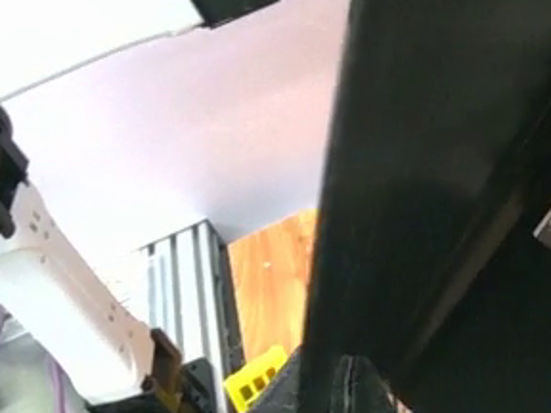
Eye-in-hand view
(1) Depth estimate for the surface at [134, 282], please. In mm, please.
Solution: Approx. 998 millimetres.
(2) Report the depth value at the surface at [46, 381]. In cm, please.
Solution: Approx. 94.2 centimetres.
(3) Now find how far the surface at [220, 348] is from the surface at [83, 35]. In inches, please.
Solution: Approx. 19.1 inches.
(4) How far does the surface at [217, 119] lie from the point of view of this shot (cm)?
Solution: Approx. 92.3 centimetres.
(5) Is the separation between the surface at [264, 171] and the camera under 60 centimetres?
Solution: No.
